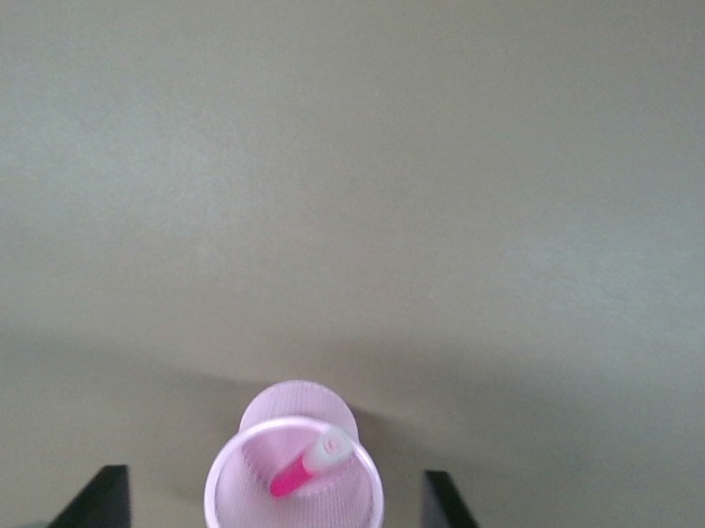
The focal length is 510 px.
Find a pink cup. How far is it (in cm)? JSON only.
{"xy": [236, 527], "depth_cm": 28.1}
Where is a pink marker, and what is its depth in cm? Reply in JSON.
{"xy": [307, 468], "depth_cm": 26.4}
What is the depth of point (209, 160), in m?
0.335
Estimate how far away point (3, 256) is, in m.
0.342
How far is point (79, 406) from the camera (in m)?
0.350
